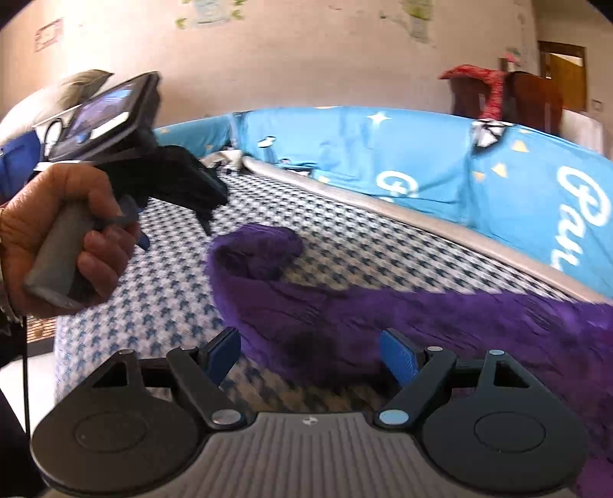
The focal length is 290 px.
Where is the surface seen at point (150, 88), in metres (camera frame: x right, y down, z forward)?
(-0.118, -0.132, 0.159)

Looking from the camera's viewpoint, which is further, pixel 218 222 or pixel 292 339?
pixel 218 222

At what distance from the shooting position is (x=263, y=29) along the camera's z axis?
3.258ft

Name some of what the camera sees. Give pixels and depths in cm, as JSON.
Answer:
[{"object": "purple garment", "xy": [383, 307], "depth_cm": 23.0}]

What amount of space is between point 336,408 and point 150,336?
0.608 ft

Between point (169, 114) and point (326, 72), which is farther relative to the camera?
point (326, 72)

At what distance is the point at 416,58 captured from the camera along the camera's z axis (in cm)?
129.5

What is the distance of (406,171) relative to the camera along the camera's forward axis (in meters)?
0.422

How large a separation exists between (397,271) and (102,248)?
274 mm

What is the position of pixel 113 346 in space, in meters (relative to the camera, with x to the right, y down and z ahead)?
(-0.191, 0.080, 0.224)

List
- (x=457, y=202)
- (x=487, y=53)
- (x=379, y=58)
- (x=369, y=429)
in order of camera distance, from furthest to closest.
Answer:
1. (x=487, y=53)
2. (x=379, y=58)
3. (x=457, y=202)
4. (x=369, y=429)

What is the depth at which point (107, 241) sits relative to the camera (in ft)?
0.451

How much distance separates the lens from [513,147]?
286 millimetres

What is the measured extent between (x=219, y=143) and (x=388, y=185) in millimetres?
551

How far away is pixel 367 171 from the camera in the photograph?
1.570 ft

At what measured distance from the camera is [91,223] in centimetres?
12.7

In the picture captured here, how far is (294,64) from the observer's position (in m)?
1.136

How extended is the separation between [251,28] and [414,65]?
3.164ft
